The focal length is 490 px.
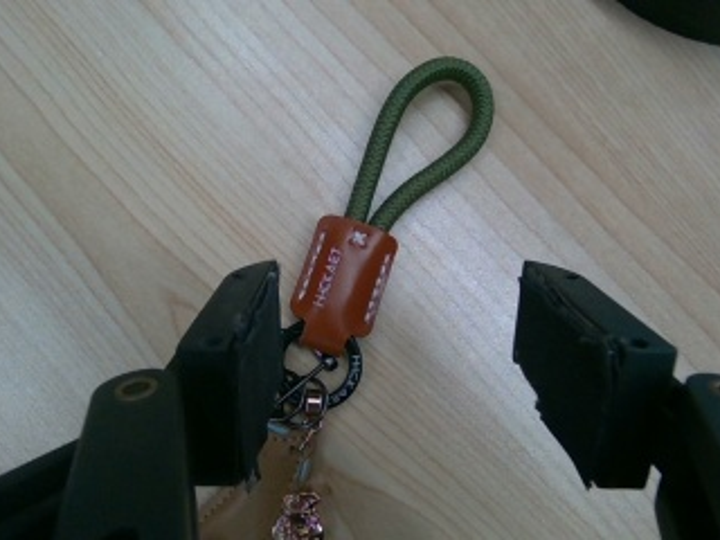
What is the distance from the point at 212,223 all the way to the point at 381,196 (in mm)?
55

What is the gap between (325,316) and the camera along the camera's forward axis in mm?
142

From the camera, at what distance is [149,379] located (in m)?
0.068

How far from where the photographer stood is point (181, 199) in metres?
0.157

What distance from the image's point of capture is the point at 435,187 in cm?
16.2

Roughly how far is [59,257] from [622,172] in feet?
0.613

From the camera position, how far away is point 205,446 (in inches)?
2.79

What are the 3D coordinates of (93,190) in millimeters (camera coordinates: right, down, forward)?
(-85, -26, 155)

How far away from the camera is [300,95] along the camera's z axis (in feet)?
0.534

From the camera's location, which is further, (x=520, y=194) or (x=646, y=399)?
(x=520, y=194)

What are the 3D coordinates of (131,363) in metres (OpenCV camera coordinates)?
(-0.070, 0.029, 0.150)

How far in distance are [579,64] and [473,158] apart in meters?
0.052

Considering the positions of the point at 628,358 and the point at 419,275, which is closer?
the point at 628,358

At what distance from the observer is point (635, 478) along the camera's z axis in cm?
7.3

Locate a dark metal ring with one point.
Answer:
(356, 372)

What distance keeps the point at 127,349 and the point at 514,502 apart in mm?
129

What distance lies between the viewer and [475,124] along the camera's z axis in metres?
0.158
